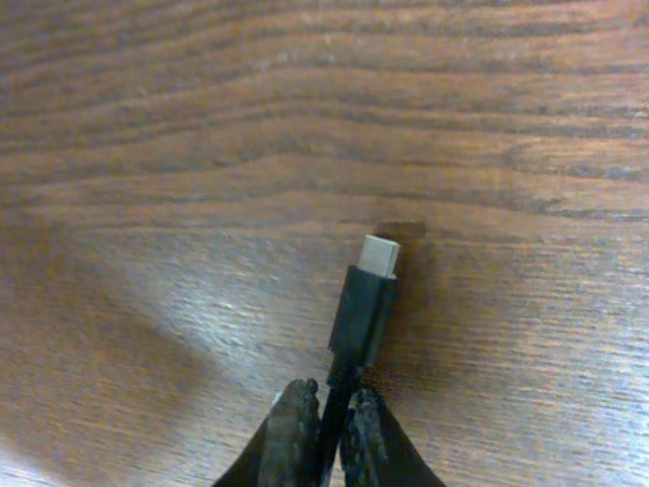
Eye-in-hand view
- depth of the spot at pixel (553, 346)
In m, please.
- 0.083 m
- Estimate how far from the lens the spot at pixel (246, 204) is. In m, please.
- 0.102 m
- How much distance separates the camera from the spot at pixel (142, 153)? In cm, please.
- 11.0 cm
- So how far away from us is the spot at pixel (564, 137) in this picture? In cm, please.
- 7.6 cm
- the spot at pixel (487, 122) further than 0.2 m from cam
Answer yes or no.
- no
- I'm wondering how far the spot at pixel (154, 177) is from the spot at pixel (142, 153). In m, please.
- 0.007 m
